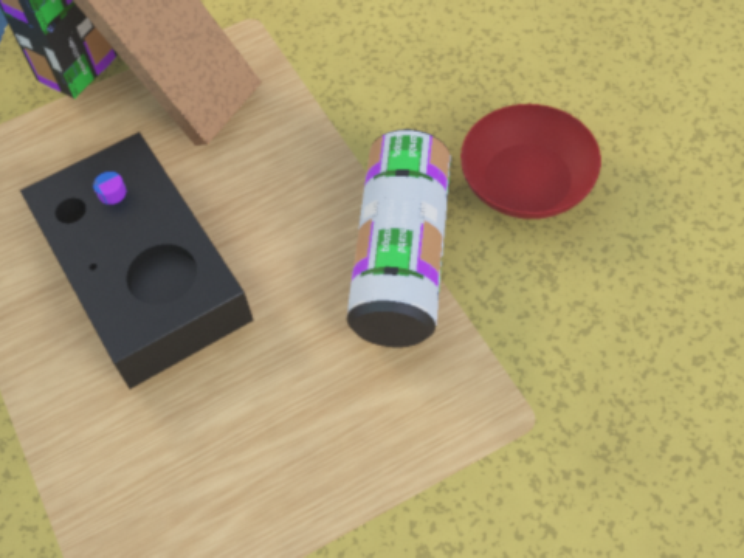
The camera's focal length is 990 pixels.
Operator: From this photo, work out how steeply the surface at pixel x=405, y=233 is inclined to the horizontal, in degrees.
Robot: about 11 deg
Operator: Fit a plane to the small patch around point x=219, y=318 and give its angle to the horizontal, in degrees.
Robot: about 90 deg
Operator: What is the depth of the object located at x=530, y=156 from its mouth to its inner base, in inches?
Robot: about 1 inch
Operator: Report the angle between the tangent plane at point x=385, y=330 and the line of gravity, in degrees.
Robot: about 0 deg
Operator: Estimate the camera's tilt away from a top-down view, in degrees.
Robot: about 31 deg
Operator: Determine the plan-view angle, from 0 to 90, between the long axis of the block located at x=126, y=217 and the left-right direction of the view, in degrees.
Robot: about 58 deg
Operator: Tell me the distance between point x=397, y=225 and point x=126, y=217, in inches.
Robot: about 7 inches
